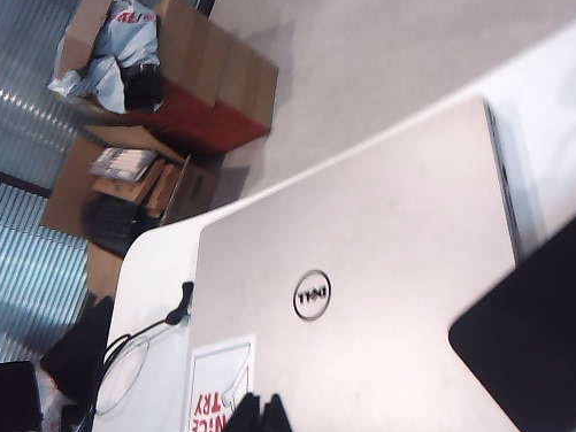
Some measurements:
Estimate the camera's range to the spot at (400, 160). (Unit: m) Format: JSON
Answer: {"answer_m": 0.390}
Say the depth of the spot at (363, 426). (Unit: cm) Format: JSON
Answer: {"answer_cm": 33.6}
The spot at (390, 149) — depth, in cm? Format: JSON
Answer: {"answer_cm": 40.1}
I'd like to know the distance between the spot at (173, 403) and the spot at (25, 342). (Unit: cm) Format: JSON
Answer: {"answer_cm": 192.5}
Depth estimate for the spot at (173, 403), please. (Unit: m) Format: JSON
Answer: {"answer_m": 0.523}
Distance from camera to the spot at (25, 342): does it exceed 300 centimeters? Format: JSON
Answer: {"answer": false}
